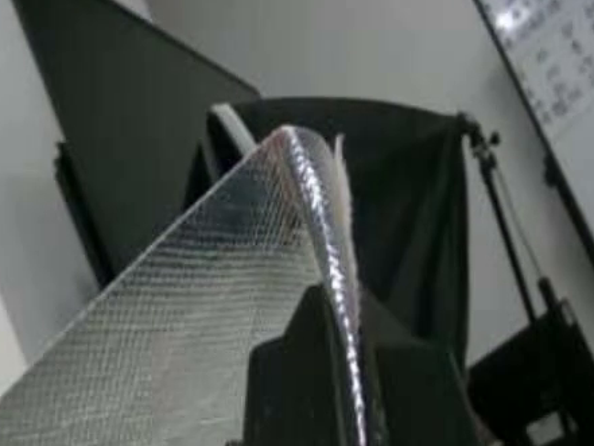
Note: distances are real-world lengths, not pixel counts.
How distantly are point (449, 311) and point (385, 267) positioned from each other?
0.135 meters

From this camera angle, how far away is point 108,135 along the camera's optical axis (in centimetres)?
90.7

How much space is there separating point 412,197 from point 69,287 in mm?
659

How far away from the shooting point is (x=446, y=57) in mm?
2740

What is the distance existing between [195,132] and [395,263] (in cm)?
41.8

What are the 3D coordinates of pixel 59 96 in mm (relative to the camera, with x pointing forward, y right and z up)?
(828, -296, 117)

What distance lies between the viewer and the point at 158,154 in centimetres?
104.0

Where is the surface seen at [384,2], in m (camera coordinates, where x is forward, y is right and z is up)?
(2.826, 0.367, 0.687)

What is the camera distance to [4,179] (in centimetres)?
100.4

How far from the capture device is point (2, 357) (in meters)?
0.895

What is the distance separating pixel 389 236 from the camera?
1276 mm

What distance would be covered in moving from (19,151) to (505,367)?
2006 mm

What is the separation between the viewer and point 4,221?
3.178ft

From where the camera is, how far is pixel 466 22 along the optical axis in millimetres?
2719

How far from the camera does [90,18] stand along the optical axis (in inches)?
39.24

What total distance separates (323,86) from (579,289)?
4.000ft

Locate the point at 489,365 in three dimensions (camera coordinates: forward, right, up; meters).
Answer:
(2.560, 0.755, -0.423)
